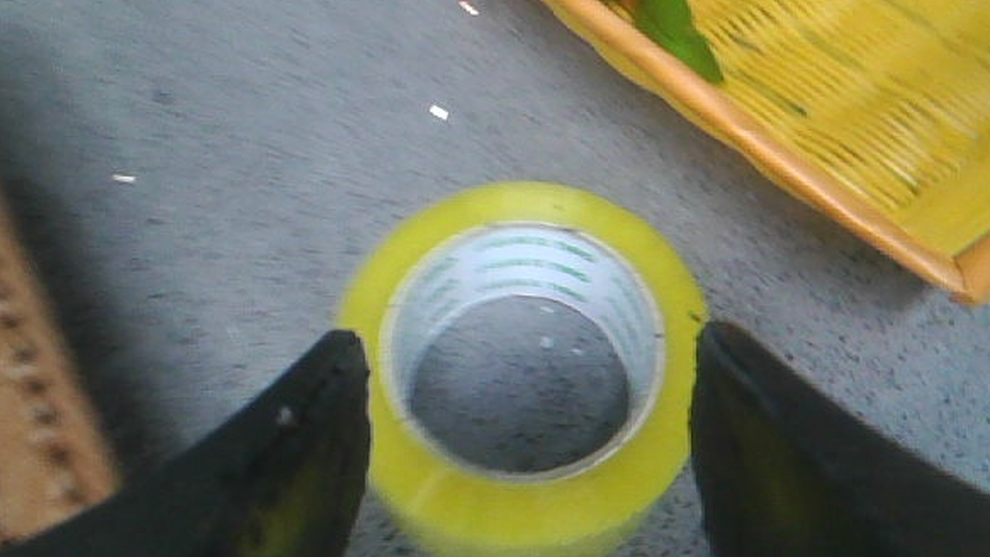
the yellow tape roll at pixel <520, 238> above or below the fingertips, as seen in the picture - Above.
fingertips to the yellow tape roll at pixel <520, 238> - 15 cm.
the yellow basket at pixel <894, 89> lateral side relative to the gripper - Right.
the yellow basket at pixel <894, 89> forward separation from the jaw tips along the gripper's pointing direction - 25 cm.
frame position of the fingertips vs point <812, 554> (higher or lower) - Higher.
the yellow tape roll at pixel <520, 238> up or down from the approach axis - Down.
